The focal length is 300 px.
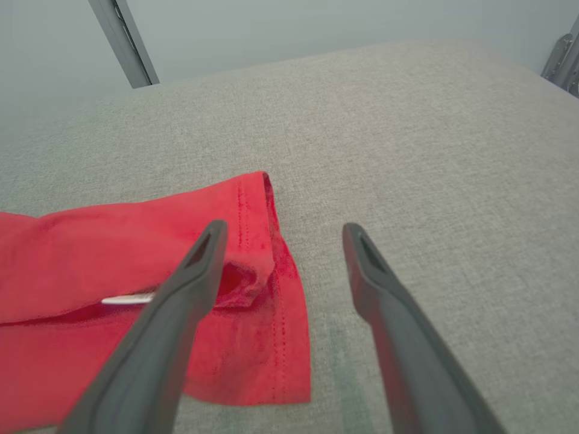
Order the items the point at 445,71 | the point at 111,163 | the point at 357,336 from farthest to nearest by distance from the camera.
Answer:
the point at 445,71 > the point at 111,163 > the point at 357,336

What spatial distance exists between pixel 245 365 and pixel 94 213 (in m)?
0.137

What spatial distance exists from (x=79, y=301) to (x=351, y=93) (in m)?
0.283

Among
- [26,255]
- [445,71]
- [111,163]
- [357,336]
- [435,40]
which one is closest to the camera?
[357,336]

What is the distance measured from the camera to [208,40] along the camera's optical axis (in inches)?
23.90

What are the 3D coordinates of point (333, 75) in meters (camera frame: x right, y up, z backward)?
(0.050, 0.163, -0.337)

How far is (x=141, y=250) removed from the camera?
6.30 inches

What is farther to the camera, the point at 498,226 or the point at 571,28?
the point at 571,28

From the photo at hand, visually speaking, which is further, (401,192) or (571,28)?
(571,28)

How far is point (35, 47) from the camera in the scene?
561 mm

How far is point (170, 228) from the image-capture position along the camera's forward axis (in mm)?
174

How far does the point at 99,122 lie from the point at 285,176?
23.4 centimetres

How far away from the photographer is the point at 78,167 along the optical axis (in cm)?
25.8

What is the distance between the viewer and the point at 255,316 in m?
0.152

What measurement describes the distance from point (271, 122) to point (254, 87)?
0.086 metres

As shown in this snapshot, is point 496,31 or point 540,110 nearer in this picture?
point 540,110

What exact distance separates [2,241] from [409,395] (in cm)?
23.6

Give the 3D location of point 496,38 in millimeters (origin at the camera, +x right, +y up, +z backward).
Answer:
(484, 419, -671)

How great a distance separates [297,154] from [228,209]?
0.303 feet

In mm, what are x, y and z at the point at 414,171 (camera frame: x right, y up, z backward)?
(92, 34, -219)

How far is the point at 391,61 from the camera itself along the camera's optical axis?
13.77 inches

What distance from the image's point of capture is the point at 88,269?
0.161 metres

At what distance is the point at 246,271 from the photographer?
0.477 feet
